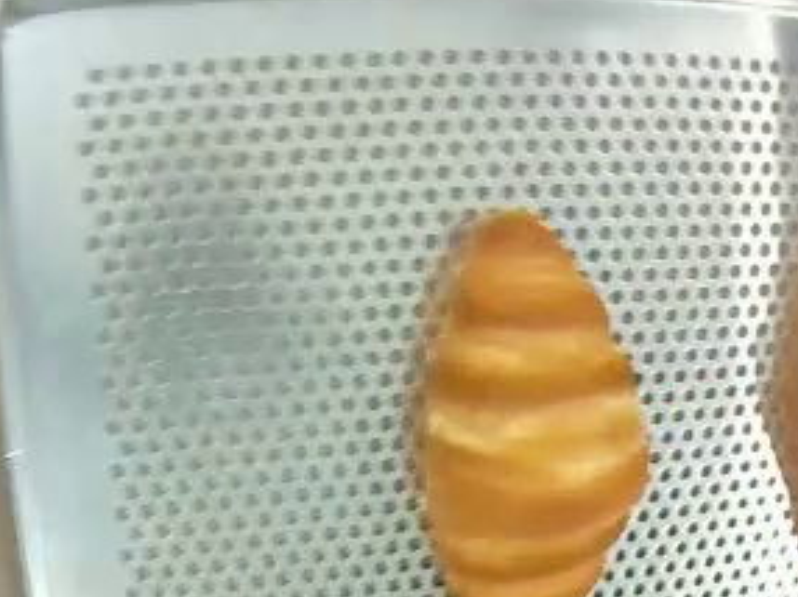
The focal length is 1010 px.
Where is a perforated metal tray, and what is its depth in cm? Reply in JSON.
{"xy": [230, 163], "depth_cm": 28.6}
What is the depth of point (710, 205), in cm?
31.1
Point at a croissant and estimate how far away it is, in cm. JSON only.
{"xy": [534, 442], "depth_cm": 27.4}
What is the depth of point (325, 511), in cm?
31.9
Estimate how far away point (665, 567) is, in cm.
34.4
